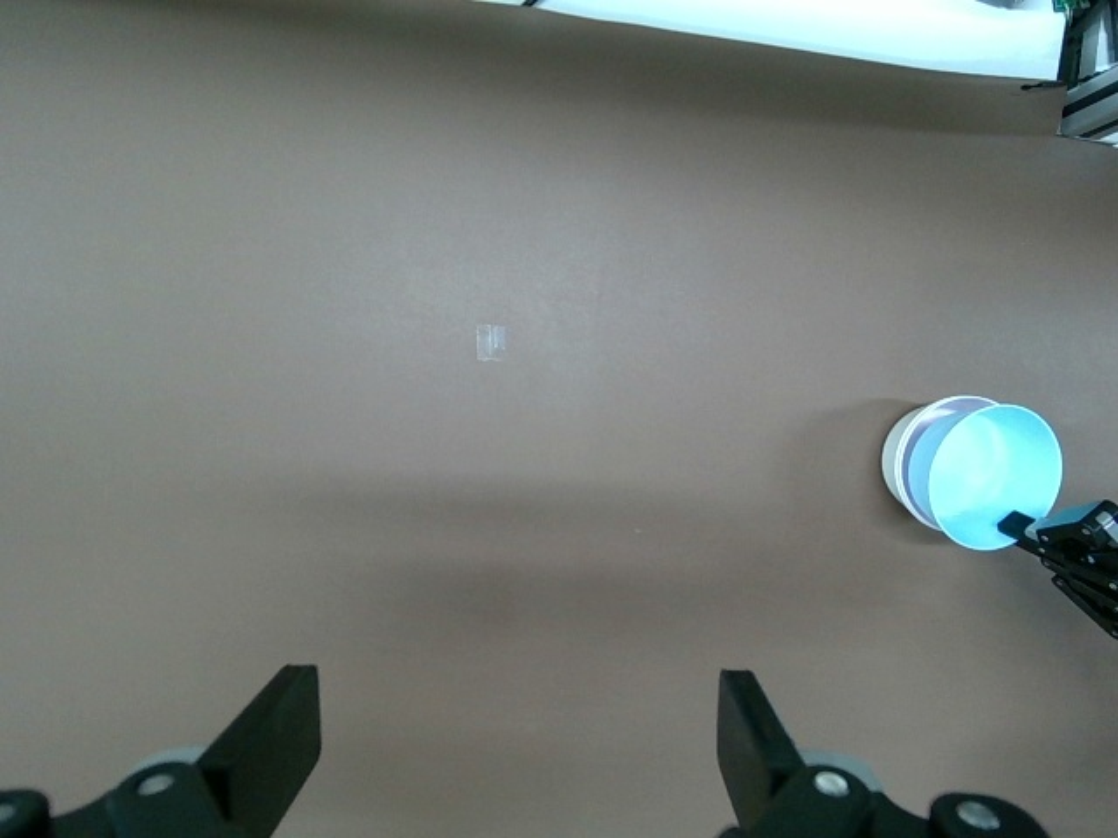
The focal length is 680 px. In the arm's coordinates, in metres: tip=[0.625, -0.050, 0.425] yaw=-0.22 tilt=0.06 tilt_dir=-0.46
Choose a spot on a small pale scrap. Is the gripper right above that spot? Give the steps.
Small pale scrap: pixel (491, 336)
Going straight down, the gripper lands at: (522, 447)
Gap right in the image ≈ -0.024 m
Gap up in the image ≈ 0.098 m
Image right, in the arm's axes = (cos(yaw), sin(yaw)) = (cos(-0.22), sin(-0.22)) = (0.976, -0.218)
Image up, in the arm's axes = (-sin(yaw), cos(yaw)) = (0.218, 0.976)
Move = gap right * image right + gap up * image up = -0.024 * (0.976, -0.218) + 0.098 * (0.218, 0.976) = (-0.002, 0.101) m
New position = tip + move = (0.625, -0.050) + (-0.002, 0.101) = (0.623, 0.051) m
Length of the move = sqrt((-0.002)^2 + 0.101^2) = 0.101 m
Lined up (within 0.02 m)? 0.101 >= 0.02, so no
